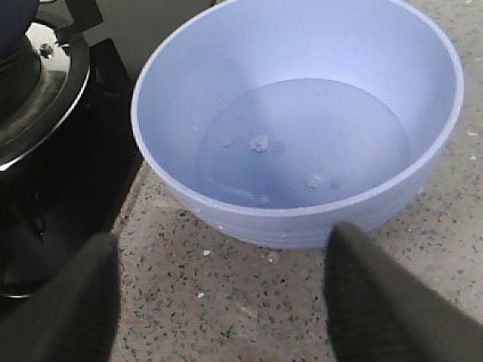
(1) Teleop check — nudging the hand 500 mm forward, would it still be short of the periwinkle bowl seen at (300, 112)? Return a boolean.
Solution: False
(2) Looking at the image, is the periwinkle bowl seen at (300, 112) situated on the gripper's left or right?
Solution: Right
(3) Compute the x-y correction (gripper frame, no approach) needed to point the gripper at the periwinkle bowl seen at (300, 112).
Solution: Right: 45 mm / down: 37 mm
